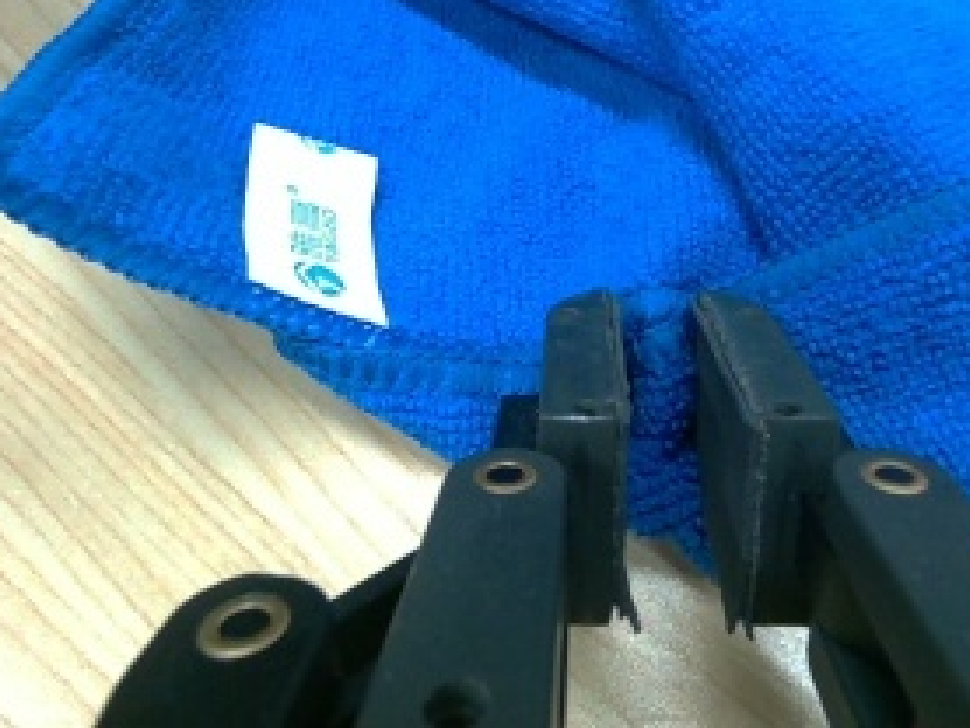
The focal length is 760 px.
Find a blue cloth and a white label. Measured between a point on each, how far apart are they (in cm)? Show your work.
Blue cloth: at (926, 113), depth ≈ 9.4 cm
White label: at (313, 180), depth ≈ 11.0 cm
Gap across the image ≈ 8.1 cm
Depth gap = 11.0 - 9.4 = 1.6 cm
Straight-line distance = √(gap across the image² + depth gap²) = √(8.1² + 1.6²) = 8.3 cm
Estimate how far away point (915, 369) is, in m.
0.091
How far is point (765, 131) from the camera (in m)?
0.097
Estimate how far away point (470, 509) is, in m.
0.061
